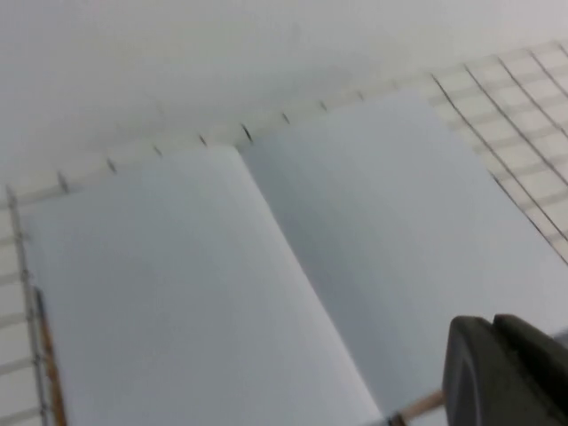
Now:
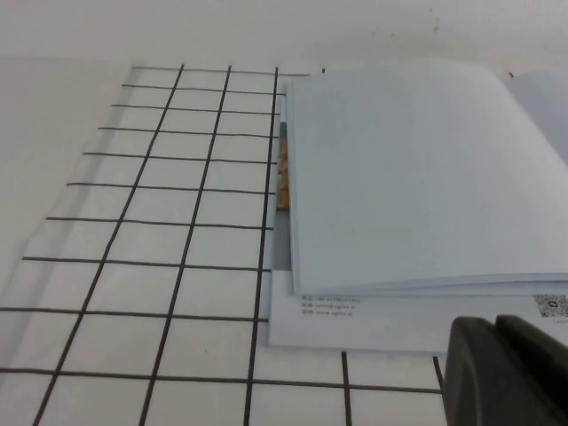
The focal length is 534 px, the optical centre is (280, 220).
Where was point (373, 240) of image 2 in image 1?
out of view
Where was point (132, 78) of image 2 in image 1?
out of view
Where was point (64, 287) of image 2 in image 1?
out of view
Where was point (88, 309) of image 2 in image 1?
out of view
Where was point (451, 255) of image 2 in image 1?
out of view
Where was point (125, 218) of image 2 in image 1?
out of view
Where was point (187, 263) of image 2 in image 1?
out of view
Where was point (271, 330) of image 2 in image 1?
out of view
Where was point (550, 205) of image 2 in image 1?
[290, 339]
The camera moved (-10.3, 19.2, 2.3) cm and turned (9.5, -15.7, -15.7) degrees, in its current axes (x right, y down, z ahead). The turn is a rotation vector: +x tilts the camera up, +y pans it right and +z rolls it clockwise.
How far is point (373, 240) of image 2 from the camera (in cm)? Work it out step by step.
Match in image 1: out of view, so can't triangulate
Depth ≈ 35.7 cm
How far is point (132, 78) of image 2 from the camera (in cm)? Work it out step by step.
Match in image 1: out of view, so can't triangulate
Depth ≈ 57.0 cm
